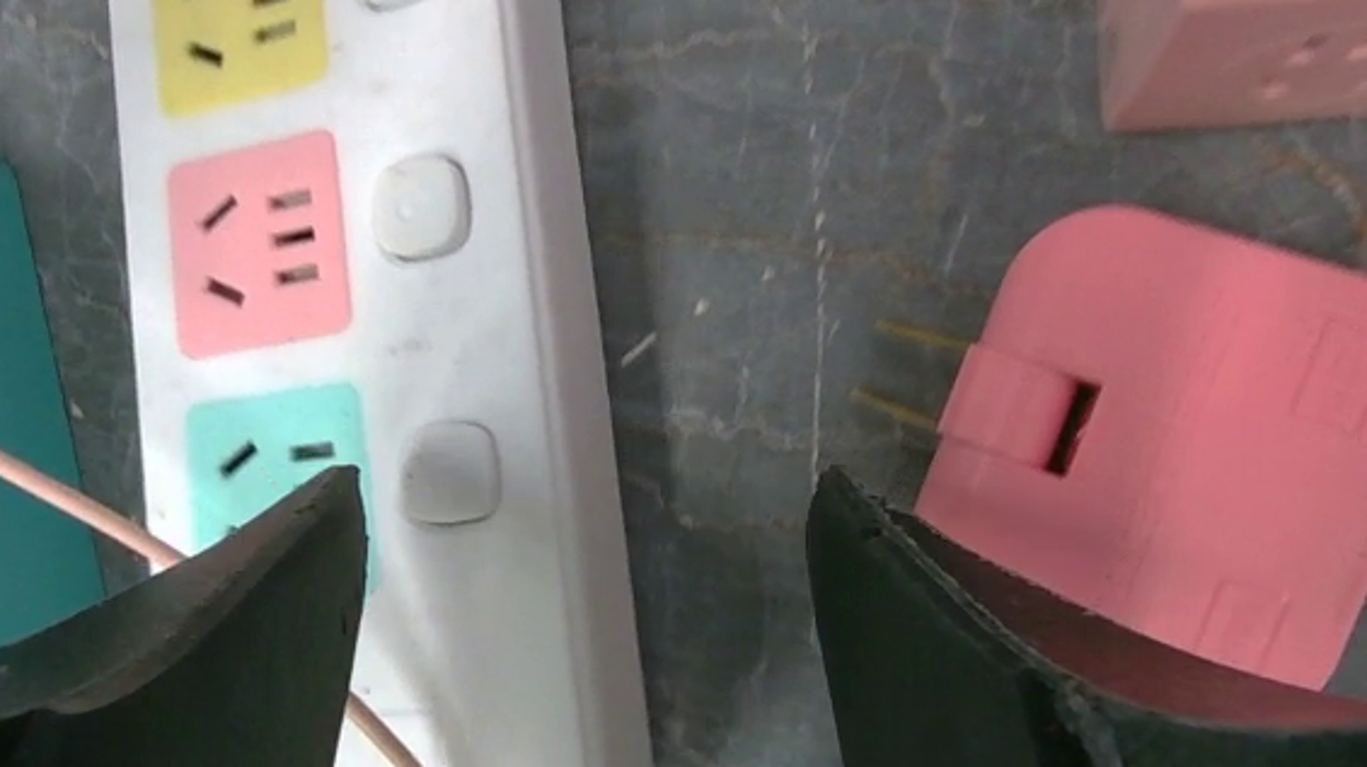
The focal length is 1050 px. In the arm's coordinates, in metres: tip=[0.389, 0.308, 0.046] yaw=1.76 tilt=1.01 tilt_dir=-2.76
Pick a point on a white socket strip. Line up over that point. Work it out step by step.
White socket strip: at (499, 678)
Spot straight below the gripper: (609, 485)
Error right in the image: about -0.016 m
Error up in the image: about -0.029 m
Image right, in the arm's axes = (cos(yaw), sin(yaw)) = (cos(1.76), sin(1.76)) = (-0.188, 0.982)
Image up, in the arm's axes = (-sin(yaw), cos(yaw)) = (-0.982, -0.188)
Move = error right * image right + error up * image up = -0.016 * (-0.188, 0.982) + (-0.029) * (-0.982, -0.188) = (0.031, -0.010) m
New position = tip + move = (0.389, 0.308) + (0.031, -0.010) = (0.420, 0.298) m
Length of the move = sqrt(0.031^2 + (-0.010)^2) = 0.033 m
Lined up already (within 0.02 m)? 0.033 >= 0.02, so no
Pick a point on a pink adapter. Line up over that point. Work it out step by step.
Pink adapter: at (1189, 419)
Spot straight below the gripper: (609, 485)
Error right in the image: about 0.081 m
Error up in the image: about 0.010 m
Image right, in the arm's axes = (cos(yaw), sin(yaw)) = (cos(1.76), sin(1.76)) = (-0.188, 0.982)
Image up, in the arm's axes = (-sin(yaw), cos(yaw)) = (-0.982, -0.188)
Move = error right * image right + error up * image up = 0.081 * (-0.188, 0.982) + 0.010 * (-0.982, -0.188) = (-0.025, 0.078) m
New position = tip + move = (0.389, 0.308) + (-0.025, 0.078) = (0.364, 0.386) m
Length of the move = sqrt((-0.025)^2 + 0.078^2) = 0.082 m
Lined up already (within 0.02 m)? 0.082 >= 0.02, so no
